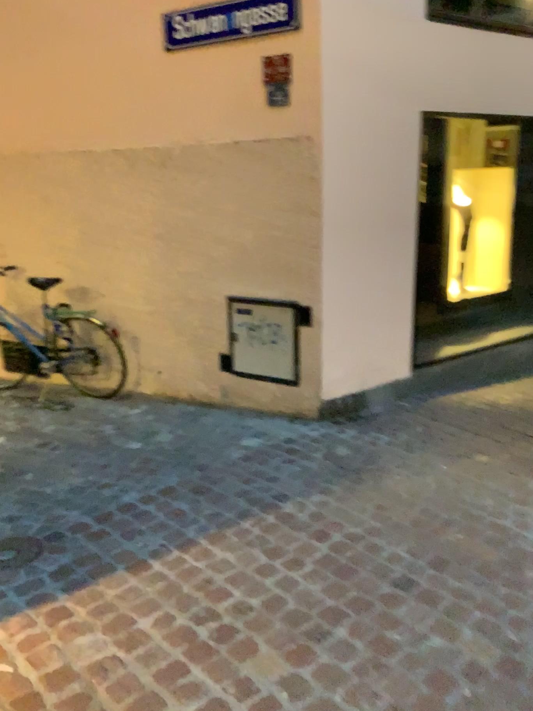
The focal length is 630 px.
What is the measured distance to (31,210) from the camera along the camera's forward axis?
4892mm

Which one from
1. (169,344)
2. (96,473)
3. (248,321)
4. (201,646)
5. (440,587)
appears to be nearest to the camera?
(201,646)

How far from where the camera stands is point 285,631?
202 cm

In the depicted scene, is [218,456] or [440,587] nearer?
[440,587]

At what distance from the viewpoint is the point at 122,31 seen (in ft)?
13.1

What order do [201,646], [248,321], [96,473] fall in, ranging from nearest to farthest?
[201,646] < [96,473] < [248,321]

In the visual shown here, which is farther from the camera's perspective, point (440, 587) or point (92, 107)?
point (92, 107)

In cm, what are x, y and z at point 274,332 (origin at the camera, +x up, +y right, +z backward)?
(14, 5, -395)

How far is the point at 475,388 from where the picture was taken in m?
4.48

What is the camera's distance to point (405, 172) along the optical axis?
3878 millimetres

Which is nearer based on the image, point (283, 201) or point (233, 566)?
point (233, 566)

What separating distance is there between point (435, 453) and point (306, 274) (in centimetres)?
126

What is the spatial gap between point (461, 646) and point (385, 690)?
1.08 feet

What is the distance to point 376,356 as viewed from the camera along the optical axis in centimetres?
407

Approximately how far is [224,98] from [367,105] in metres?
0.85

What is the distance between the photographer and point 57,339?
4.76 metres

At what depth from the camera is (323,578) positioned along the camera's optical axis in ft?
7.57

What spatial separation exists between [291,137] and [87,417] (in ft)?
7.54

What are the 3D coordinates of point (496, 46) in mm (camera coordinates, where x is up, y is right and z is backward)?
(2013, 1498, -4058)

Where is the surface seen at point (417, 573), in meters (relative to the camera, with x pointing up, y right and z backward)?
(-0.81, 0.57, -2.35)

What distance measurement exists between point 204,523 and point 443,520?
3.43ft

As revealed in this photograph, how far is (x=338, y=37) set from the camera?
3.38 meters

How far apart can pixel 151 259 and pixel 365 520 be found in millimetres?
2456
